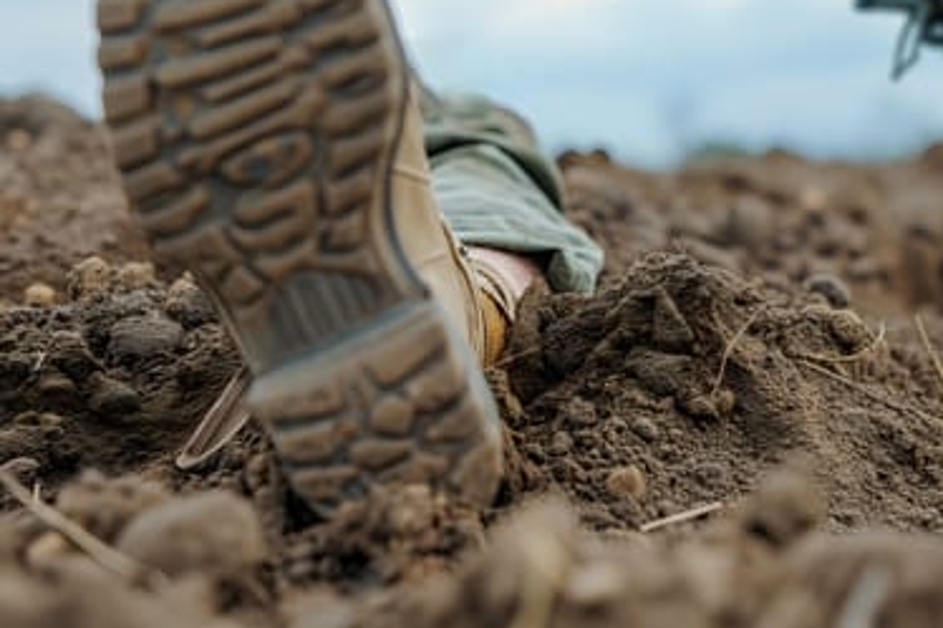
Q: In the real world, how long is the boot heel? Give it in m.
A: At its longest, the boot heel measures roughly 0.092 m.
Q: Before I go further, how long is the small rock at (197, 535)? Give it in m.
A: Along its longest axis, the small rock at (197, 535) measures 0.050 m.
Q: Find the depth of the small rock at (197, 535). Give it in m.
A: Measured from the camera, the small rock at (197, 535) is 0.775 m away.
